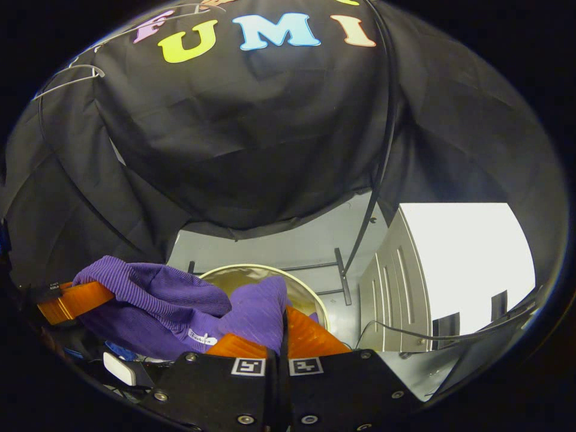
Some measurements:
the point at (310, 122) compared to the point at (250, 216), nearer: point at (310, 122)
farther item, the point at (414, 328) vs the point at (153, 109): point at (153, 109)
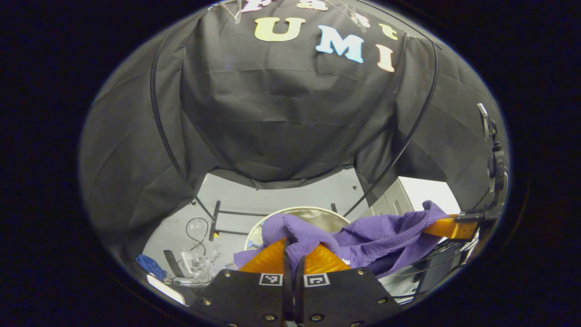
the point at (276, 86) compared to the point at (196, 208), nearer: point at (276, 86)
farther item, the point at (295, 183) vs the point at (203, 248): point at (295, 183)
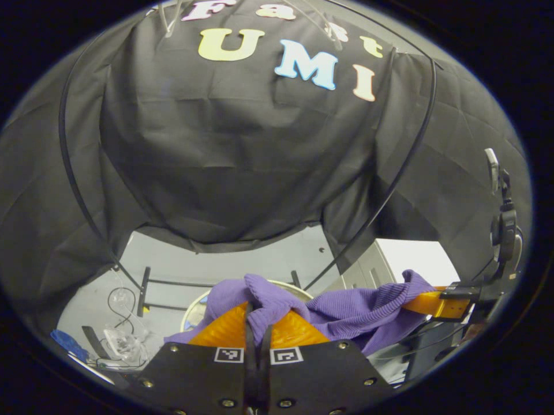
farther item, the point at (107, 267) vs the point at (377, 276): point at (107, 267)
